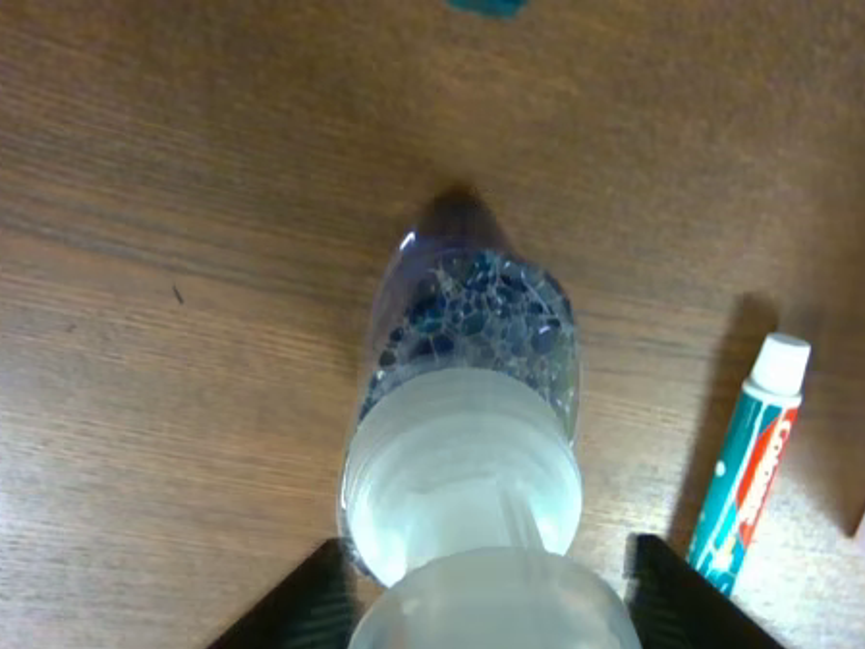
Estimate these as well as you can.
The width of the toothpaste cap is 17 millimeters.
